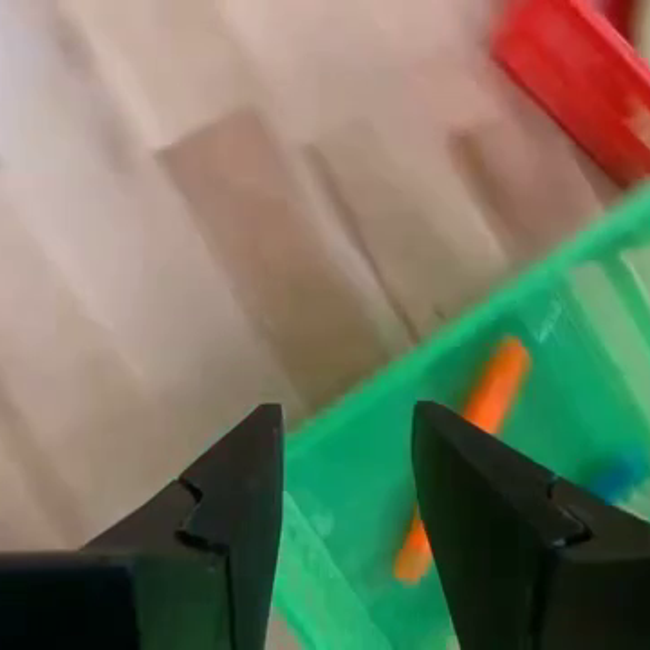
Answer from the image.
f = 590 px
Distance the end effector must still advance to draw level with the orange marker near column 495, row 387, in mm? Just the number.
89
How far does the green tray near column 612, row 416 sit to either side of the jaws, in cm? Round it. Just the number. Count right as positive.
11
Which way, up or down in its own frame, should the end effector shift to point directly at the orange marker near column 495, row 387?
down
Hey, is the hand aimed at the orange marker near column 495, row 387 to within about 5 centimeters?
Nope.
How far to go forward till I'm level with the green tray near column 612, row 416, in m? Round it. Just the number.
0.10
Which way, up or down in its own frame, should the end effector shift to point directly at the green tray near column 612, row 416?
down
